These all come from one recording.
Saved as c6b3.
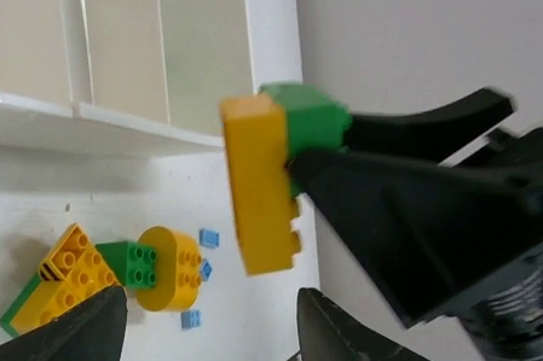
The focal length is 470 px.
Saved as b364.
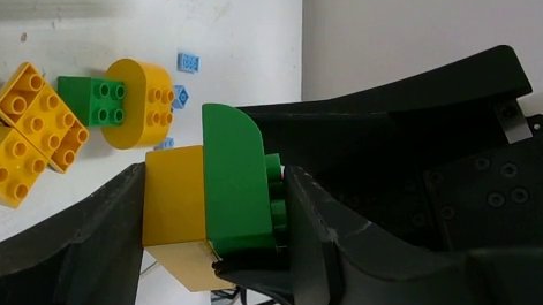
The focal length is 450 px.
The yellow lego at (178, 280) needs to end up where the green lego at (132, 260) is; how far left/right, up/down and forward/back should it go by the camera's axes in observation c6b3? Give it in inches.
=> Left by 1.2 inches; up by 0.6 inches; back by 0.6 inches
